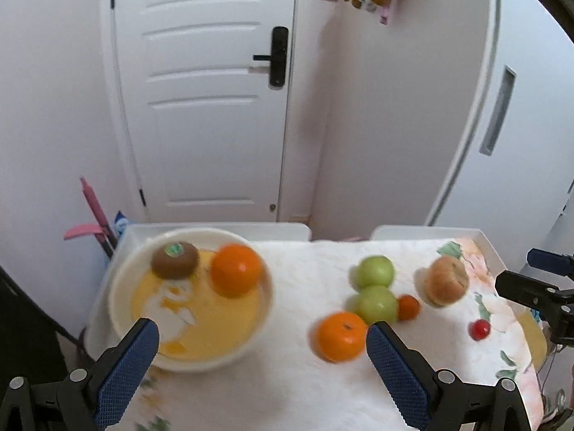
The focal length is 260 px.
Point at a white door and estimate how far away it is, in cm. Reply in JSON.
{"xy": [203, 106], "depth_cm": 95.6}
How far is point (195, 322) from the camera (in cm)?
27.4
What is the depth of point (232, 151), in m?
1.131
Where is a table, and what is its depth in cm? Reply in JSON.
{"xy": [300, 279], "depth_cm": 33.3}
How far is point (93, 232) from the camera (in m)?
0.439
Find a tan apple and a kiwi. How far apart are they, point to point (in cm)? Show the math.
Tan apple: at (445, 281), depth ≈ 27.2 cm
Kiwi: at (175, 260), depth ≈ 29.5 cm
Difference across the image ≈ 34.6 cm
Depth difference = 29.5 - 27.2 = 2.3 cm
Total distance = sqrt(difference across the image^2 + depth difference^2) = sqrt(34.6^2 + 2.3^2) = 34.7 cm
